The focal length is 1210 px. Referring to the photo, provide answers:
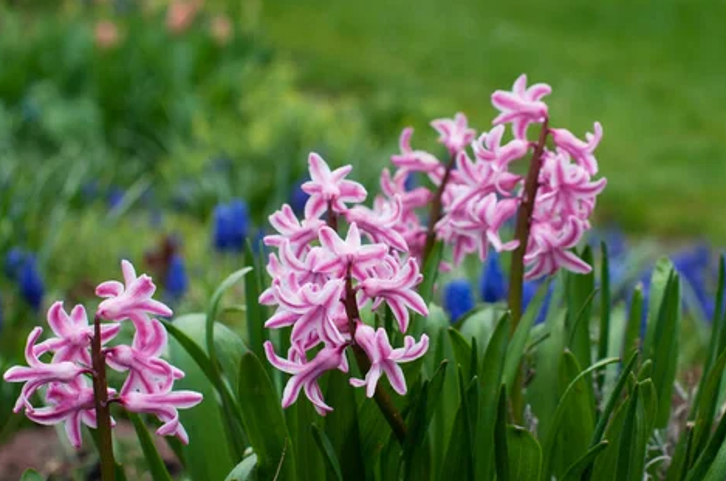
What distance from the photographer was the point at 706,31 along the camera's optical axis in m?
10.4

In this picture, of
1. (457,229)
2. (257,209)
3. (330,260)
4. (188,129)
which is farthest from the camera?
(188,129)

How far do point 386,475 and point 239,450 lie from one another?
29 centimetres

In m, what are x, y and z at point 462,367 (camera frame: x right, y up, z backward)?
(0.13, -0.17, -1.58)

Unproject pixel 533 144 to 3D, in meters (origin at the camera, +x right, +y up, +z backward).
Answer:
(0.23, 0.13, -1.66)

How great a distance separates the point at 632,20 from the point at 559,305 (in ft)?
29.8

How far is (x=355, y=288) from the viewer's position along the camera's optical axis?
4.52 ft

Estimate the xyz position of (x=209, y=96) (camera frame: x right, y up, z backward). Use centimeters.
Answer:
(-82, 77, -649)

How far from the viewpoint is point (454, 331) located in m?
1.60

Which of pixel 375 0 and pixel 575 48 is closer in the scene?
pixel 575 48

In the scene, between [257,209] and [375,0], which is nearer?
[257,209]

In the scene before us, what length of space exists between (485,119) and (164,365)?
6.64m

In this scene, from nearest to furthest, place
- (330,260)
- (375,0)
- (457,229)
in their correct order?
(330,260)
(457,229)
(375,0)

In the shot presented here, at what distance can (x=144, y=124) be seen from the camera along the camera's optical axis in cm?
633

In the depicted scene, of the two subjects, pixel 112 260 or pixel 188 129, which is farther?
pixel 188 129

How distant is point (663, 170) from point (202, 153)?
9.82ft

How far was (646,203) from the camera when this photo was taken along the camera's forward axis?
634 centimetres

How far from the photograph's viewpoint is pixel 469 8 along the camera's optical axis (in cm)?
1149

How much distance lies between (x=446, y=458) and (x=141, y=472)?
1543 millimetres

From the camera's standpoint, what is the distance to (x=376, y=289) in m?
1.36

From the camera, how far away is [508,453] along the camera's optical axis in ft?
4.87

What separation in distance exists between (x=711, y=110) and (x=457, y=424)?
746cm

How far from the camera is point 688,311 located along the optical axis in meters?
4.18
